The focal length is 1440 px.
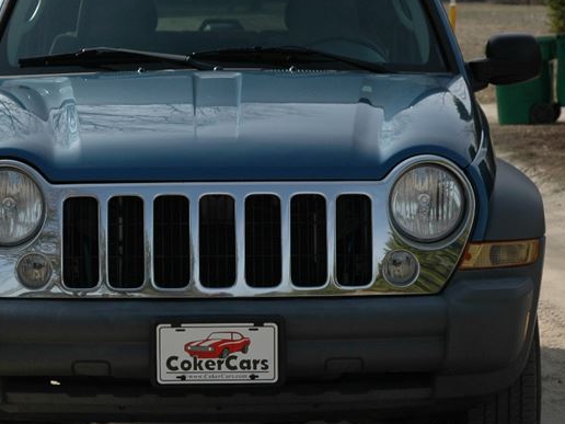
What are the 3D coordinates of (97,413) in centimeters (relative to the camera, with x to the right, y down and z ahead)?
(-55, 61, 431)

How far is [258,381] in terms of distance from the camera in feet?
13.8

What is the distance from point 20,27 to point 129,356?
71.0 inches

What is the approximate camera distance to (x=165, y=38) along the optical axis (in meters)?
5.43

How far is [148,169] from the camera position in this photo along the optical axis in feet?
13.9

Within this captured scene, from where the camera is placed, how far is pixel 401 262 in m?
4.28

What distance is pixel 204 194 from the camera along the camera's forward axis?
4233 millimetres

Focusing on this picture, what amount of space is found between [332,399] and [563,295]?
4443 mm

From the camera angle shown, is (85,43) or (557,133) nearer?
(85,43)

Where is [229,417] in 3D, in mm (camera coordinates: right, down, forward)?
(-160, 620, 4326)

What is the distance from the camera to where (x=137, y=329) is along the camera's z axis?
4163mm

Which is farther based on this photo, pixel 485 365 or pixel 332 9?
pixel 332 9

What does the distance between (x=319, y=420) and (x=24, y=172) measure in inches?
45.9

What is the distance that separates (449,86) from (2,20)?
1.72 meters

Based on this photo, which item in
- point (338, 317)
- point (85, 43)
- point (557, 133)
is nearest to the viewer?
point (338, 317)

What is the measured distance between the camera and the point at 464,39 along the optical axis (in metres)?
42.2

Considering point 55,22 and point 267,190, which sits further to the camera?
point 55,22

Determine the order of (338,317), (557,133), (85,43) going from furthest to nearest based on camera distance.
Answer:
1. (557,133)
2. (85,43)
3. (338,317)

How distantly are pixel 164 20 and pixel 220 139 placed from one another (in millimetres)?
1280

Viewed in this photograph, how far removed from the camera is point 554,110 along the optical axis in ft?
60.4

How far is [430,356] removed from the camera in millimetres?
4273

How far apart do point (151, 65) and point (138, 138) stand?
2.84ft

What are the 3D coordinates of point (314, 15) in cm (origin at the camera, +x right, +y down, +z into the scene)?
(12, -76, 556)
